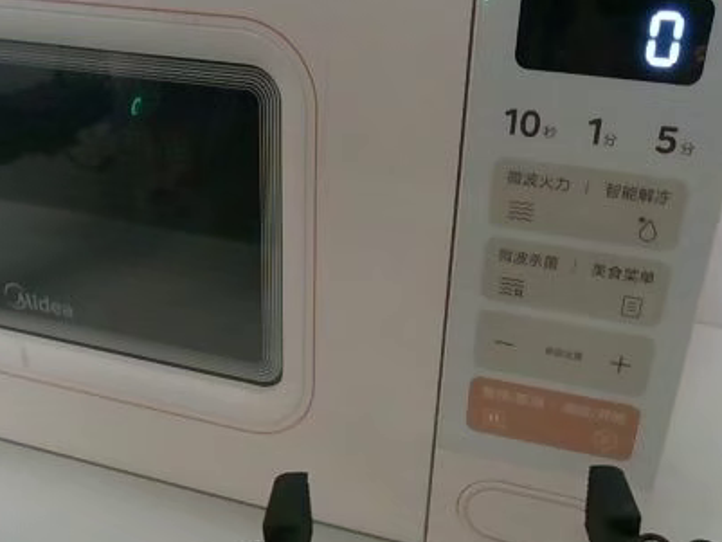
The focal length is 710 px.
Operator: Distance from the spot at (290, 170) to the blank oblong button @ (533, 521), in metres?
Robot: 0.158 m
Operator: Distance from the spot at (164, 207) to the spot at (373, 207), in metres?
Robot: 0.086 m
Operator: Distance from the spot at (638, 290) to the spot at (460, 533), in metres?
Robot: 0.123 m
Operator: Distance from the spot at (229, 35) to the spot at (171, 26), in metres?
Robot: 0.021 m
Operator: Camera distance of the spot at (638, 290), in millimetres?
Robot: 219 mm
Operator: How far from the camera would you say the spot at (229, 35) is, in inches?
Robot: 9.3 in
